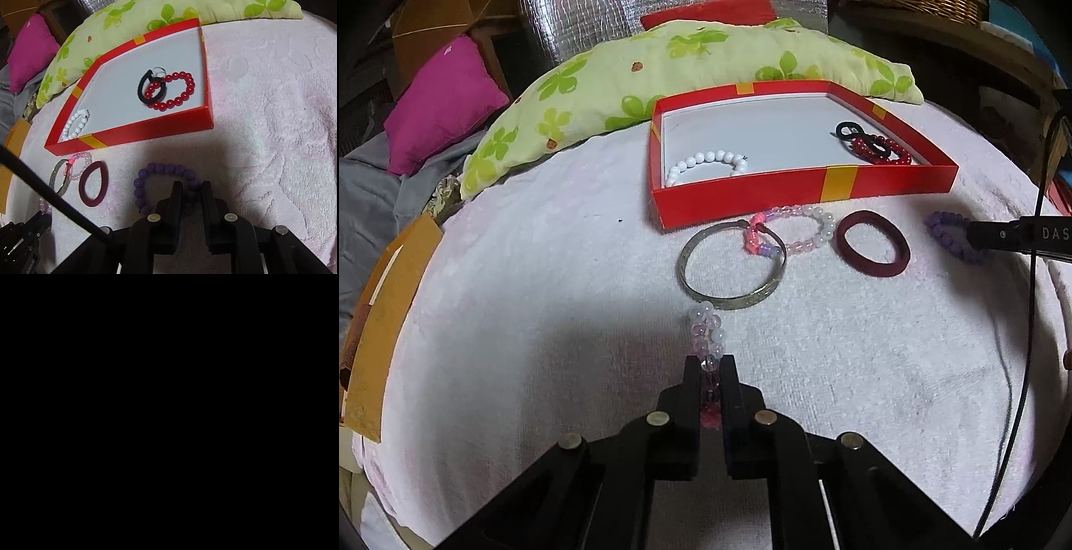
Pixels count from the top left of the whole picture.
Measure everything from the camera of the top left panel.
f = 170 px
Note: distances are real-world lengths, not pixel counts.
(1) Compute the norm of the vector from pixel (x=249, y=219) to pixel (x=84, y=95). A rough figure will do.
Solution: Estimated: 14 inches.
(2) Need the closer of pixel (x=87, y=189) and pixel (x=249, y=219) to the camera.
Solution: It's pixel (x=249, y=219).
(3) For this image, determine the depth of pixel (x=187, y=144). A rough figure will do.
Solution: That's 6 inches.
